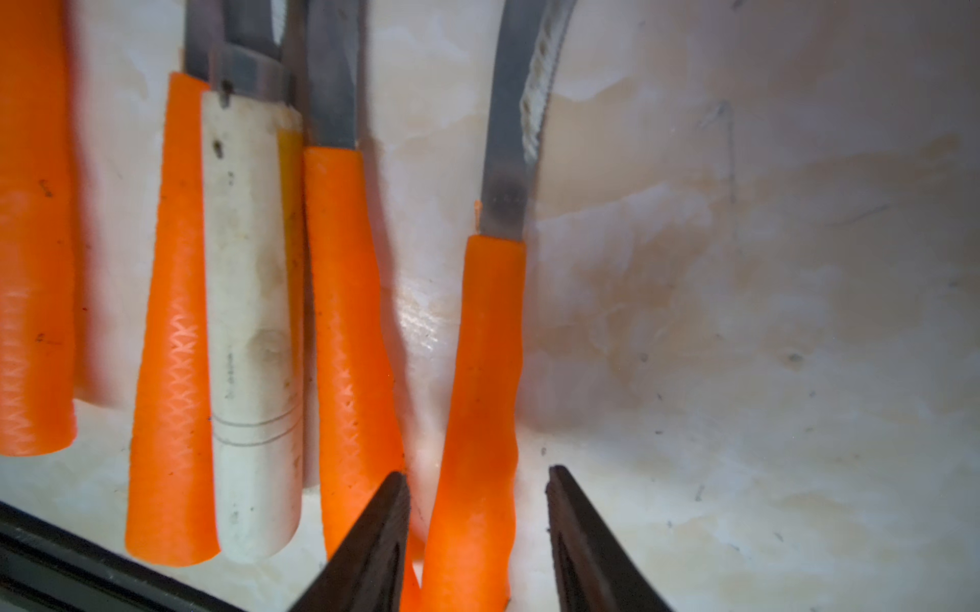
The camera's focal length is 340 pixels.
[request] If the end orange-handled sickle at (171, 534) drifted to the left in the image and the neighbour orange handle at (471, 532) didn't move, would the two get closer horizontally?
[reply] no
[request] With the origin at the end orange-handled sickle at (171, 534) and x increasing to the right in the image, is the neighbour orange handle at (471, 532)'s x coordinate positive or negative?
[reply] positive
